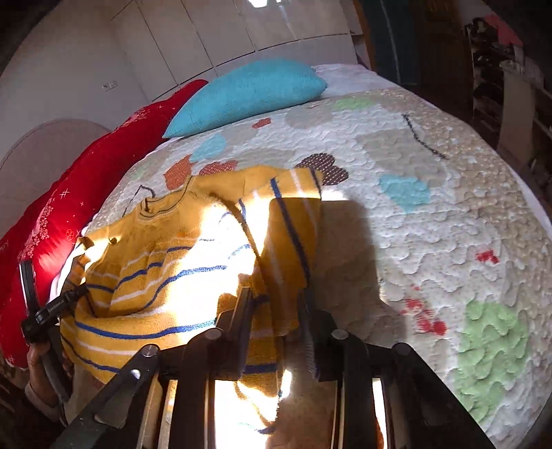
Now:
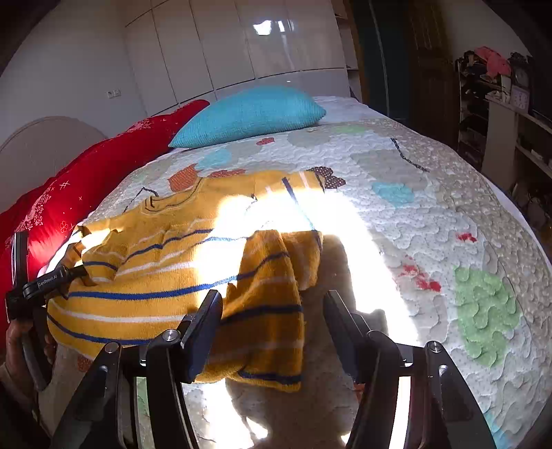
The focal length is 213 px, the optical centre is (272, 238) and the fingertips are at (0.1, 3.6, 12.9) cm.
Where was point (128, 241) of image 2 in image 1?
[121, 260]
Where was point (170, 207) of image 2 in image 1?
[161, 213]
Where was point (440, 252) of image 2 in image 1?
[454, 279]
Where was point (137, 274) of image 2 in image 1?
[128, 304]
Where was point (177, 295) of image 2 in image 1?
[161, 336]
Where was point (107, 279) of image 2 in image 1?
[105, 304]
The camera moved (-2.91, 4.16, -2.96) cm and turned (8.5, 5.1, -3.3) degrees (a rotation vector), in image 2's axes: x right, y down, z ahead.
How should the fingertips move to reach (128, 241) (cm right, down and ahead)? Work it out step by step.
Match in image 1: (121, 260)
Lens distortion: too large to triangulate
Depth by eye ≈ 22.8 cm
Right of the camera ≈ -18.6 cm
Down from the camera ≈ 0.5 cm
Offset = (right, down, depth) − fingertips = (-18.6, 0.5, 22.8) − (0.1, 3.6, 12.9) = (-18.7, -3.1, 9.9) cm
If I closed now, would that point be between the fingertips? no
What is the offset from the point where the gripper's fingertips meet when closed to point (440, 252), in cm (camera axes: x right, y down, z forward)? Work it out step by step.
Match in image 1: (454, 279)
Lens distortion: too large to triangulate
Depth by eye ≈ 14.6 cm
Right of the camera ≈ 15.0 cm
Down from the camera ≈ 1.3 cm
Offset = (right, down, depth) − fingertips = (15.0, 1.3, 14.6) − (0.1, 3.6, 12.9) = (14.9, -2.3, 1.7) cm
If I closed now, would that point be between the fingertips? no
